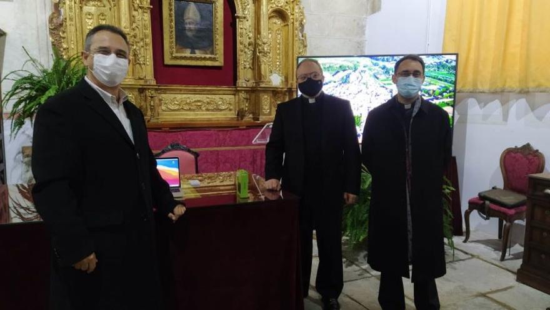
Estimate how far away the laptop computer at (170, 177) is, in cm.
226.2
